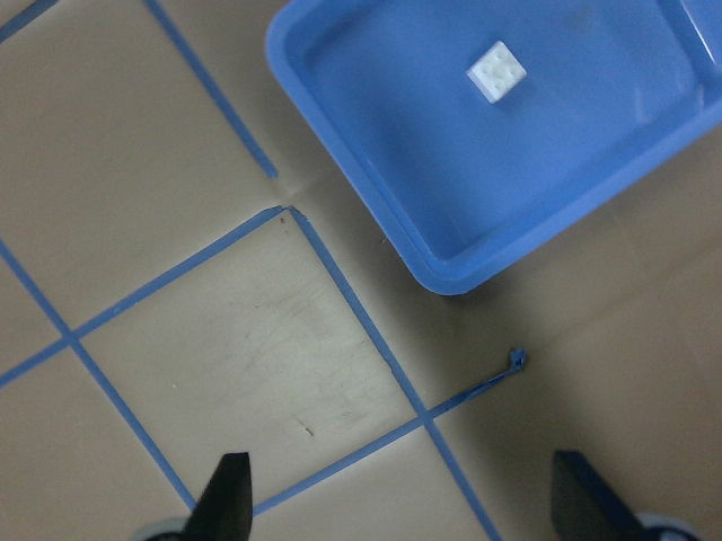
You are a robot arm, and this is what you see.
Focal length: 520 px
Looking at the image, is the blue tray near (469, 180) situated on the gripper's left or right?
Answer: Right
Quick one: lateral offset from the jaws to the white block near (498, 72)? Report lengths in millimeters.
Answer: Right by 97 millimeters
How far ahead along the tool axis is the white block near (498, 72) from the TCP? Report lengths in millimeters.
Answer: 298 millimeters
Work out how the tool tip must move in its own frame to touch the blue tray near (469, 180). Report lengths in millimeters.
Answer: Right by 78 millimeters; up by 103 millimeters; forward by 313 millimeters
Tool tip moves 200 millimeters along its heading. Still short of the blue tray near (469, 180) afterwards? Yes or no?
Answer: Yes
